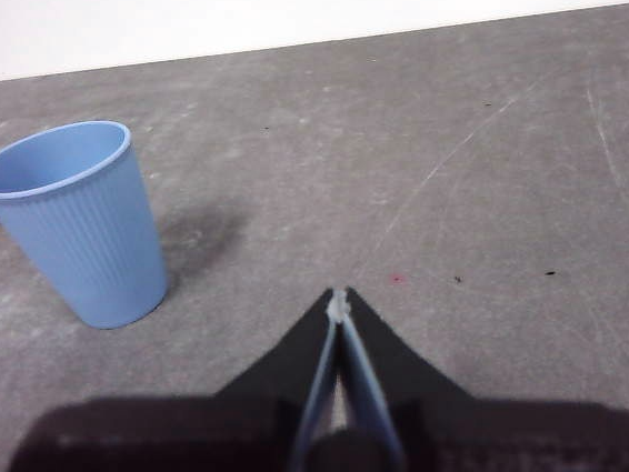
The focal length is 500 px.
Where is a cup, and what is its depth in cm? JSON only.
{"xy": [66, 191], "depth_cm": 24.4}
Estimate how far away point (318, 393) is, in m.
0.09
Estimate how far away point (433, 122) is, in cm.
46.6
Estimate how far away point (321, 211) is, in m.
0.38
